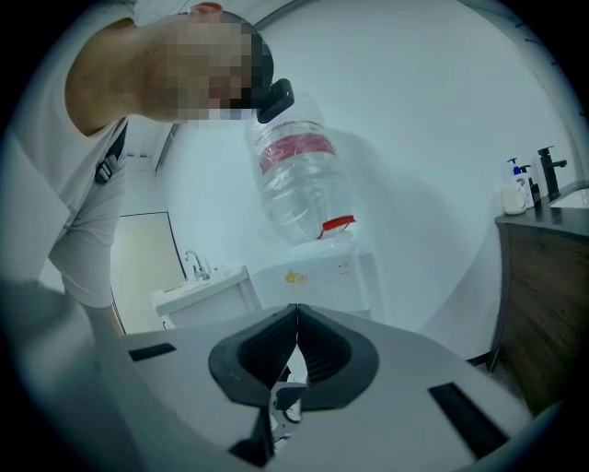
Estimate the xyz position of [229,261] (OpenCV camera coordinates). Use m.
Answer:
(-0.434, 0.173, 0.851)

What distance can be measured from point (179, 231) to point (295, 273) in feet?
5.58

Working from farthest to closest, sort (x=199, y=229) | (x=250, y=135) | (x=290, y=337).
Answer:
1. (x=199, y=229)
2. (x=250, y=135)
3. (x=290, y=337)

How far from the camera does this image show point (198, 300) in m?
0.51

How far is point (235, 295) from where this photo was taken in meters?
0.68

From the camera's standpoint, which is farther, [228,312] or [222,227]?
[222,227]

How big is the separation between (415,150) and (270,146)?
1.493ft

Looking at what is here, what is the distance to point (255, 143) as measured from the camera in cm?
32.6

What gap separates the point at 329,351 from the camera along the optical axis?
2.71 inches

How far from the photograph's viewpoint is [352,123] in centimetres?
40.8

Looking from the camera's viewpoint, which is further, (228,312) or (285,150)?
(228,312)

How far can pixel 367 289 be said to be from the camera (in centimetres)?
19.8

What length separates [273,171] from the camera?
0.30 metres

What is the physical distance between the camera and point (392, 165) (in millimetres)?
373

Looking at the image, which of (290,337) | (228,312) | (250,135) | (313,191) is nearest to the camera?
(290,337)

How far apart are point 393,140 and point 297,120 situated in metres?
0.33

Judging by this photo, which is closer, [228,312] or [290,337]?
[290,337]

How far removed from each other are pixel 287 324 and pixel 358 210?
0.45 meters

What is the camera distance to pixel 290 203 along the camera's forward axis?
29.5 cm

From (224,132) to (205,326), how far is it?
1142 mm

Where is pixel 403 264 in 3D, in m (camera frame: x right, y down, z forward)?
(0.364, 0.099, 0.397)

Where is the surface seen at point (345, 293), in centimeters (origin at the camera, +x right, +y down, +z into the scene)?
(8.3, 9.8, 21.6)

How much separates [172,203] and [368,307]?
211.7cm
